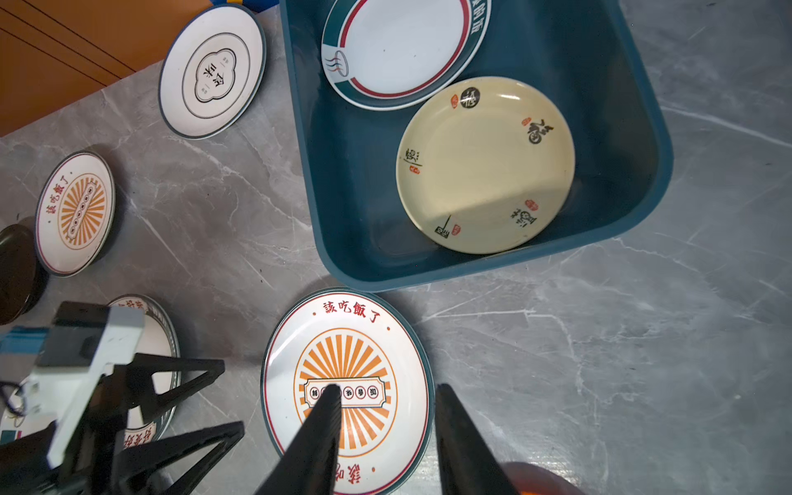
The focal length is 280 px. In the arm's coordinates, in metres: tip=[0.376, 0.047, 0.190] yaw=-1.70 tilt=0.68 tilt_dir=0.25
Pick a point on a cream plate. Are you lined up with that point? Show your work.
Cream plate: pixel (485, 162)
Where the gripper would land if lowered vertically: (442, 329)
Error right in the image ~ 0.044 m
Error up in the image ~ 0.147 m
Image right, in the arm's axes = (cos(yaw), sin(yaw)) = (cos(-1.70), sin(-1.70)) = (-0.129, -0.992)
Image up, in the arm's axes = (-sin(yaw), cos(yaw)) = (0.992, -0.129)
Move = error right * image right + error up * image up = 0.044 * (-0.129, -0.992) + 0.147 * (0.992, -0.129) = (0.140, -0.063) m
Target = tip + move = (0.376, 0.047) + (0.140, -0.063) = (0.516, -0.016) m
Length of the move = sqrt(0.140**2 + (-0.063)**2) = 0.154 m
Lined up (within 0.02 m)? 0.154 >= 0.02, so no
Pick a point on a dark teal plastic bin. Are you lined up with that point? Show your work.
Dark teal plastic bin: pixel (559, 45)
Where the gripper would land if lowered vertically: (442, 329)
Error right in the image ~ 0.110 m
Error up in the image ~ 0.234 m
Image right, in the arm's axes = (cos(yaw), sin(yaw)) = (cos(-1.70), sin(-1.70)) = (-0.129, -0.992)
Image up, in the arm's axes = (-sin(yaw), cos(yaw)) = (0.992, -0.129)
Move = error right * image right + error up * image up = 0.110 * (-0.129, -0.992) + 0.234 * (0.992, -0.129) = (0.218, -0.139) m
Target = tip + move = (0.376, 0.047) + (0.218, -0.139) = (0.594, -0.092) m
Length of the move = sqrt(0.218**2 + (-0.139)**2) = 0.259 m
Lined up (within 0.02 m)? 0.259 >= 0.02, so no
